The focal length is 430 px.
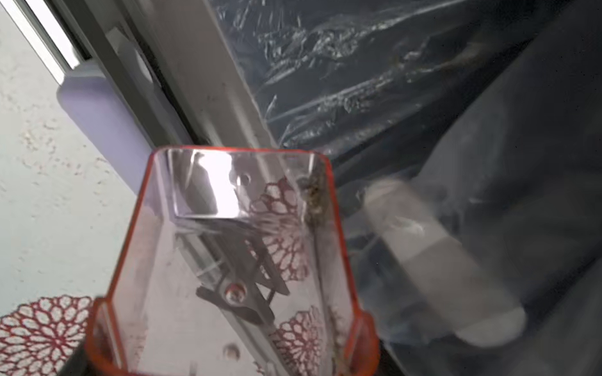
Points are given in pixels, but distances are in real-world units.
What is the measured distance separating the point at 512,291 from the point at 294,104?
0.114 meters

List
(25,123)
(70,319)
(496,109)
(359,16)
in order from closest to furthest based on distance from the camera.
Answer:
(496,109) < (359,16) < (25,123) < (70,319)

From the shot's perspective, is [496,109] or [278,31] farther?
[278,31]

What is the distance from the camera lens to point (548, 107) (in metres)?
0.136

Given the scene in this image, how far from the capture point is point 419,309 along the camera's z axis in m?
0.167

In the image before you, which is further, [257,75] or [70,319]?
[70,319]

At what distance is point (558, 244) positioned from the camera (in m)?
0.148

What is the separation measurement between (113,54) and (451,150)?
0.199m

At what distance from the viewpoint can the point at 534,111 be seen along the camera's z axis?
0.139m

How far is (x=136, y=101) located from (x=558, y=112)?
228 mm

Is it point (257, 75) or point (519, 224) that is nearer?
point (519, 224)

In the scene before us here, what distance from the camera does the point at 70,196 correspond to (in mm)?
434

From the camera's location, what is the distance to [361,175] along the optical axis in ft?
0.690

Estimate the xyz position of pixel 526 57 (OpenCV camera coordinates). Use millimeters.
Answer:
(63, -36, 131)

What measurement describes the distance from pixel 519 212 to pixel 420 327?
4.8 cm

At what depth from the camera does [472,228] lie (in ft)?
0.553

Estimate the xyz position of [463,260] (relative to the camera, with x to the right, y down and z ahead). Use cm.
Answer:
(5.5, 2.2, 16.9)

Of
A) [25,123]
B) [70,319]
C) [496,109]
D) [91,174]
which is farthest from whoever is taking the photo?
[70,319]

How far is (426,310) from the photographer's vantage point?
0.166 metres

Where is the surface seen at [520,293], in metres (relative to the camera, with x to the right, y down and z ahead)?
(0.067, 0.029, 0.154)

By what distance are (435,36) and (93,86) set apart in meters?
0.215

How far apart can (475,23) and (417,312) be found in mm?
107

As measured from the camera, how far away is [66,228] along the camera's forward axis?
456mm
